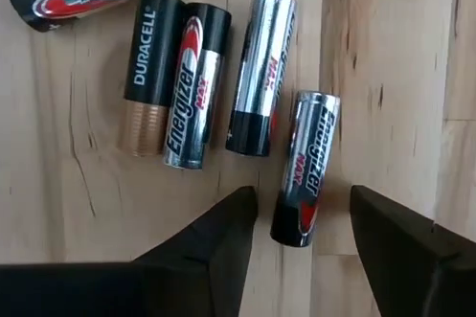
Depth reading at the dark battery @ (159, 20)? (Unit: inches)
3.3 inches.
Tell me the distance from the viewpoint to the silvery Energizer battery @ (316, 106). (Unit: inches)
3.5 inches.
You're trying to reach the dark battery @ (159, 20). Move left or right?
Left.
